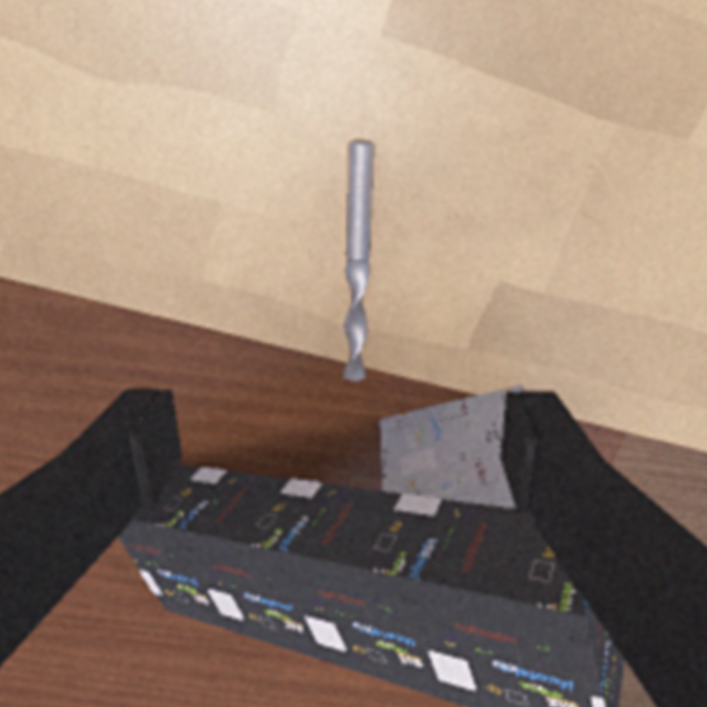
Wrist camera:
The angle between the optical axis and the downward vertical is 28°.
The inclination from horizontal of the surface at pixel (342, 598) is 27°.
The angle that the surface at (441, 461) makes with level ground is 90°.
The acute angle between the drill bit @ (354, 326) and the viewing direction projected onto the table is 1°.
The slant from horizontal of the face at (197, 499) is 90°.
